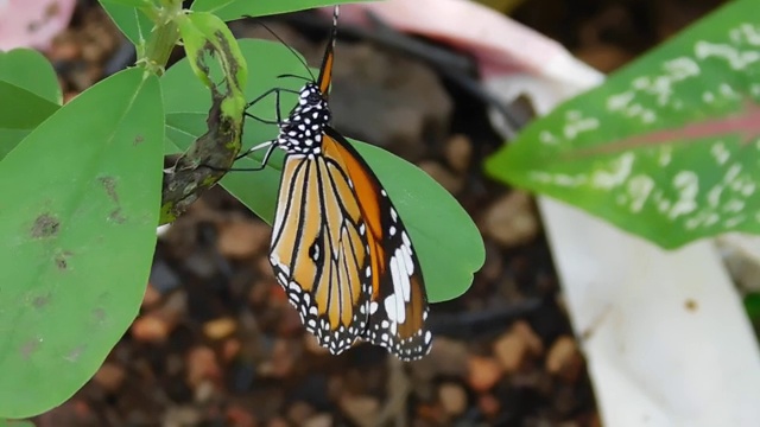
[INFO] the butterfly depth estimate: 190 millimetres
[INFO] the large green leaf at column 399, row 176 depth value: 173 millimetres
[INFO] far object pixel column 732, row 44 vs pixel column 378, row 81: pixel column 378, row 81
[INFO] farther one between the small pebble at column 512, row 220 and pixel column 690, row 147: the small pebble at column 512, row 220
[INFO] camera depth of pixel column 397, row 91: 326 millimetres
